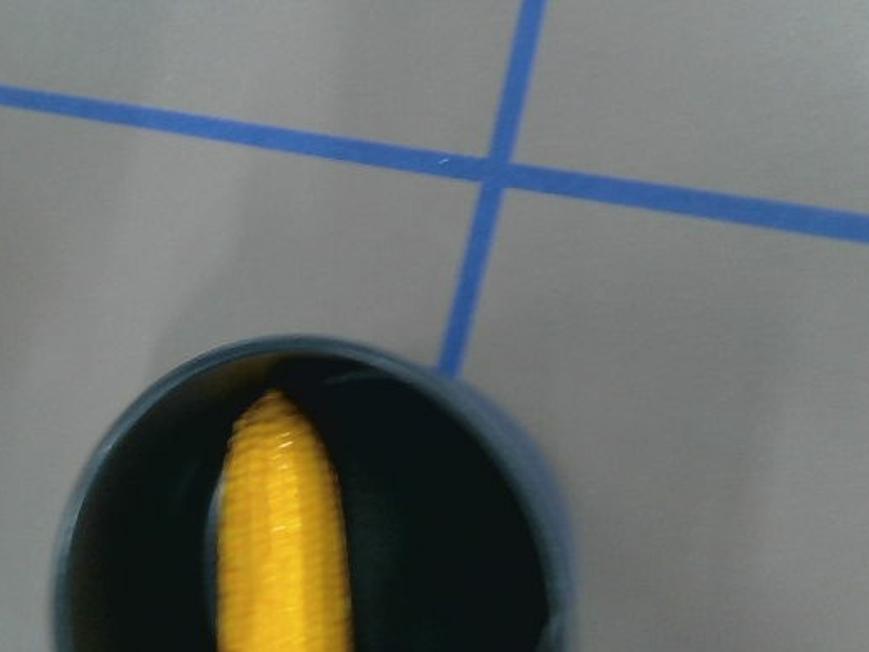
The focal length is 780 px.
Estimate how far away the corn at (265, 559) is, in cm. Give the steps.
Real span ≈ 5.0 cm
Edges: (218, 561), (344, 557)
Span in the image = √((344 − 218)² + (561 − 557)²) = 126 px
Depth = focal length × real span ÷ span in the image = 780 × 5.0 ÷ 126 = 31.0 cm
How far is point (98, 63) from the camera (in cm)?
38.0
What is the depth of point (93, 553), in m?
0.281
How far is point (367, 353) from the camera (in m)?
0.236
